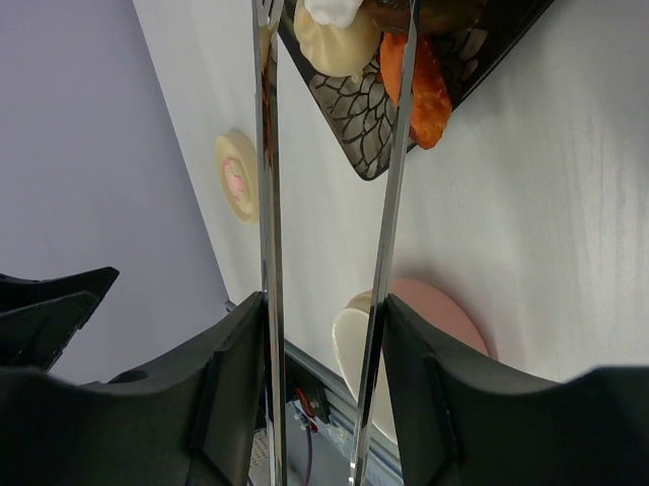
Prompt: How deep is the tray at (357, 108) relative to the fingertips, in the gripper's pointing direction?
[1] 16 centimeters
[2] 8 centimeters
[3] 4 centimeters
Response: [1] 16 centimeters

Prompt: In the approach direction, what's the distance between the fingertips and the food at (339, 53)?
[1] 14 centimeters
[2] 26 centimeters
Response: [1] 14 centimeters

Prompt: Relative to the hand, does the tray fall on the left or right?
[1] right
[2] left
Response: [1] right

